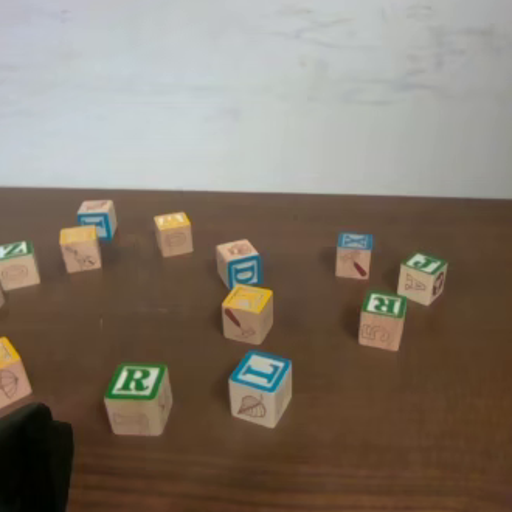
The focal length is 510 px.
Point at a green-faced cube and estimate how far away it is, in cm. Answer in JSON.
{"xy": [140, 393], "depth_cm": 29.4}
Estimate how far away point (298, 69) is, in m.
0.571
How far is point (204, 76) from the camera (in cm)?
57.6
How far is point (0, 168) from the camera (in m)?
0.632
